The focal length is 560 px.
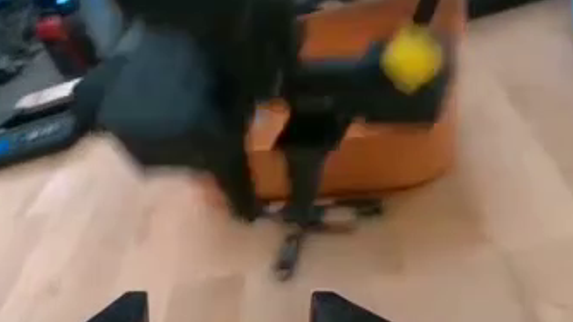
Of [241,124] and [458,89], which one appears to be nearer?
[241,124]

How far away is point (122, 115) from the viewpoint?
20.8 centimetres

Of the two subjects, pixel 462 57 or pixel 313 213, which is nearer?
pixel 313 213

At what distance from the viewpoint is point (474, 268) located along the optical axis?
314 millimetres

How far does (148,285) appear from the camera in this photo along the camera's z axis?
0.367 metres

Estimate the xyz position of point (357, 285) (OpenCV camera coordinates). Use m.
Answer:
(0.039, 0.071, 0.323)

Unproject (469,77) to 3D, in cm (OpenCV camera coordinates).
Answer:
(14.3, -6.5, 48.6)

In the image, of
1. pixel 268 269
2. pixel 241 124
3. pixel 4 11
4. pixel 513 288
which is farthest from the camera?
pixel 4 11

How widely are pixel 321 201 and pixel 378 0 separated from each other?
15.4cm

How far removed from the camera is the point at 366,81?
0.808 ft

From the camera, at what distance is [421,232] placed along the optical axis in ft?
1.140

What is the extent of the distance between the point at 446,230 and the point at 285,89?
0.146m

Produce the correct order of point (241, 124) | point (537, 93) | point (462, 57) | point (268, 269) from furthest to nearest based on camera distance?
1. point (462, 57)
2. point (537, 93)
3. point (268, 269)
4. point (241, 124)

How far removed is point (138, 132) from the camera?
20.1cm

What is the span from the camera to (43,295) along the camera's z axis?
0.387 metres

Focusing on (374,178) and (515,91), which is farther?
(515,91)

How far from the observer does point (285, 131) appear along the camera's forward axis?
26.1cm

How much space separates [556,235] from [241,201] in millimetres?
169

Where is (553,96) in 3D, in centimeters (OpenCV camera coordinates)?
(18.3, -4.3, 43.0)

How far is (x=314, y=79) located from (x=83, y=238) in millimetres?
271

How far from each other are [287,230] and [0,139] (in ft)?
1.399

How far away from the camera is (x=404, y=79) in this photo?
240 millimetres

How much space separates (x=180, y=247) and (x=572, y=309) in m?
0.238
